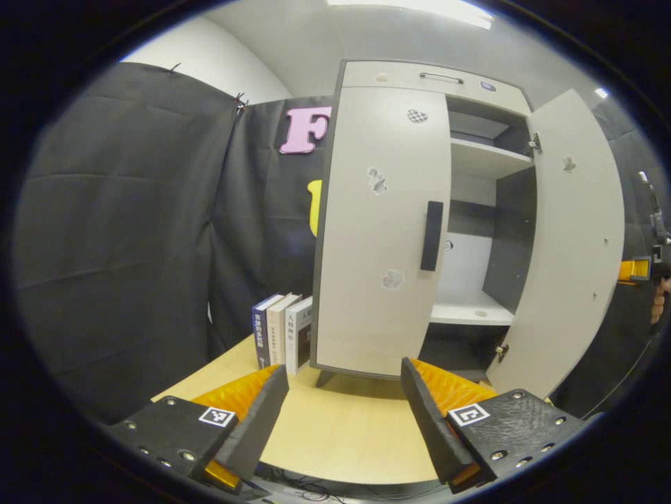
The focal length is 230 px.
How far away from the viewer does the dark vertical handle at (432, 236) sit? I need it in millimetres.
423

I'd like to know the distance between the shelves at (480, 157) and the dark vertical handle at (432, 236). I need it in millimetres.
342

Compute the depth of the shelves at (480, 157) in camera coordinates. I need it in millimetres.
478

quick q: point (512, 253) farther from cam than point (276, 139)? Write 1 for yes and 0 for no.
0

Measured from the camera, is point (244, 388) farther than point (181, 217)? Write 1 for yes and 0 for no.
0

